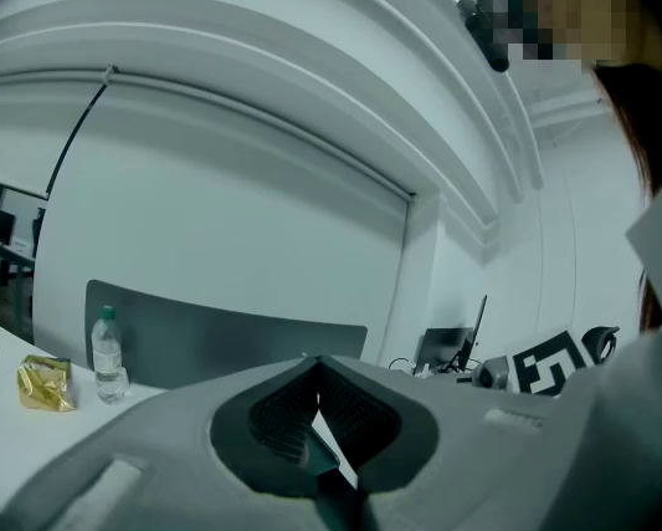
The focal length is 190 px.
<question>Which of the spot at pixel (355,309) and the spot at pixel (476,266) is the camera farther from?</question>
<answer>the spot at pixel (476,266)</answer>
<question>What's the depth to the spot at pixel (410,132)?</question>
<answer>88.9 centimeters</answer>
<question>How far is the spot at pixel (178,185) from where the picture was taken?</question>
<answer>53.6 centimeters</answer>
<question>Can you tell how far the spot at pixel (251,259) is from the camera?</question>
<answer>69.1 centimeters</answer>
